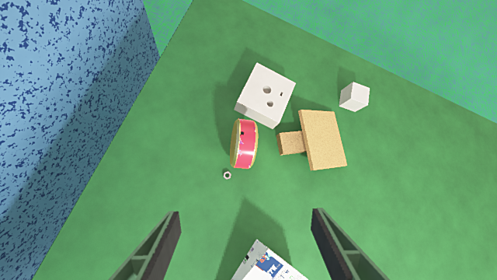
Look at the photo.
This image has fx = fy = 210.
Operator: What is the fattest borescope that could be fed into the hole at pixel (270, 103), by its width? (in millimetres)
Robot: Approximately 13 millimeters
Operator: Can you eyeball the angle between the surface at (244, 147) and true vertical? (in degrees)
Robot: Approximately 69°
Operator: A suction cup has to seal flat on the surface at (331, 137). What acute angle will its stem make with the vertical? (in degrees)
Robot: Approximately 17°
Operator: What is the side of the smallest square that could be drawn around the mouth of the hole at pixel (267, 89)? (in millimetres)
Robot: Approximately 17 millimeters
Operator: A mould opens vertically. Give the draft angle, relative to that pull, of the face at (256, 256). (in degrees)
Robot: Approximately 1°
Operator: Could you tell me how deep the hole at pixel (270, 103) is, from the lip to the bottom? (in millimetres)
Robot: Approximately 13 millimeters
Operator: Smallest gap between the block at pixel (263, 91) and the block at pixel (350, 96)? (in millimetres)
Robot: Approximately 125 millimeters
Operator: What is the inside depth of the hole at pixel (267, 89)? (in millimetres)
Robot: Approximately 14 millimeters
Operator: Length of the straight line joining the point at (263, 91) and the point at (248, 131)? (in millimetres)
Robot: Approximately 126 millimeters
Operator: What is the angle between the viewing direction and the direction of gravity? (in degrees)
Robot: Approximately 18°
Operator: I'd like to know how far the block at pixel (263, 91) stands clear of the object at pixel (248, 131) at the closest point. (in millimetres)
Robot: Approximately 24 millimeters
